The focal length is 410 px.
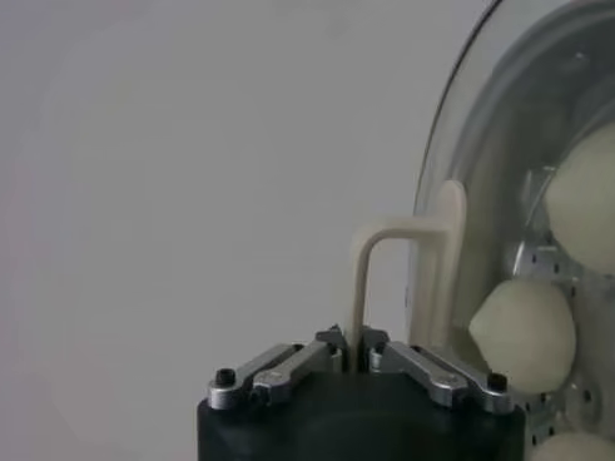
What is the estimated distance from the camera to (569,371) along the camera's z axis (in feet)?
0.779

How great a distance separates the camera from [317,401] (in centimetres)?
15.0

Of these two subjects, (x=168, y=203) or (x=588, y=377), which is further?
(x=168, y=203)

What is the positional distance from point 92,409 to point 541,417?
544 mm

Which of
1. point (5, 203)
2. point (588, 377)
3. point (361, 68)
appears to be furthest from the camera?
point (5, 203)

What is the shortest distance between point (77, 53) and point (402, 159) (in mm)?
403

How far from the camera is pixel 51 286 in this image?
0.540 m

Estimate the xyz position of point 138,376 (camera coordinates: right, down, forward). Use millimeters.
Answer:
(-221, 191, 552)

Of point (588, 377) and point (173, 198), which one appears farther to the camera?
point (173, 198)

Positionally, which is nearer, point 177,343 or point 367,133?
point 367,133

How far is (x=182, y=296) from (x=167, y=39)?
0.308 meters

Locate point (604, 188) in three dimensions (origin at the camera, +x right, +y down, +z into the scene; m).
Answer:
(0.131, -0.019, 0.172)

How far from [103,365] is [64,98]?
336mm

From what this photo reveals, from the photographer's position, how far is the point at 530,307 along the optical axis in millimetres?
251

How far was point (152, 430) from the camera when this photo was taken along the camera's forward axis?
1.842 ft

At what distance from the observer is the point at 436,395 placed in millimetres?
147

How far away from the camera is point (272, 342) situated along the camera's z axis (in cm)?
53.9

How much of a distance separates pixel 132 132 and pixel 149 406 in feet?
1.161

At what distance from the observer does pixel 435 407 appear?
0.469ft

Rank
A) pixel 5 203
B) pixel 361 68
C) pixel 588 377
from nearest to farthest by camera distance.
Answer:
pixel 588 377 < pixel 361 68 < pixel 5 203

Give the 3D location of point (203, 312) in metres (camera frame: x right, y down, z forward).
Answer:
(-0.132, 0.105, 0.536)

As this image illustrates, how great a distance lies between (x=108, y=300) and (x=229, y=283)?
0.517ft

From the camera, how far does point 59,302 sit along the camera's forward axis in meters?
0.543
